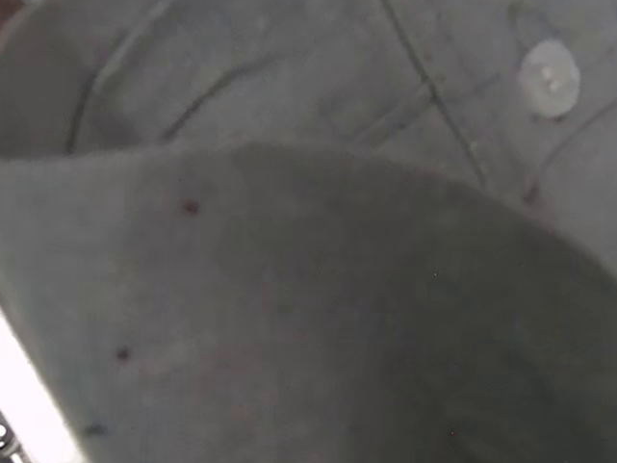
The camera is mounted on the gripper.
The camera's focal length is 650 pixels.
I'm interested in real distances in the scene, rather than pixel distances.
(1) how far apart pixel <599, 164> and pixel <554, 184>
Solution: 0.009 metres
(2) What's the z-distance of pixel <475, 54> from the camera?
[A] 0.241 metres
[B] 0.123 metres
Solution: B
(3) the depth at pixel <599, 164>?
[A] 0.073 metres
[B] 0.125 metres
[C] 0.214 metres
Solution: B
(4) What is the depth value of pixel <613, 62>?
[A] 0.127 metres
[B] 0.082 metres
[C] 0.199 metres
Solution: A
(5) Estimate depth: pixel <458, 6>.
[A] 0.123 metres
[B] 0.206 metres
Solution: A
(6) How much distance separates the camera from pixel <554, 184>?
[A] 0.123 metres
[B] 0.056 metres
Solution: A
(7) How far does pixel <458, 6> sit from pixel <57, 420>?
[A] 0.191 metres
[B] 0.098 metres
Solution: B
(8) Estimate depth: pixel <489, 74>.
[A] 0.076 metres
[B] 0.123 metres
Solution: B
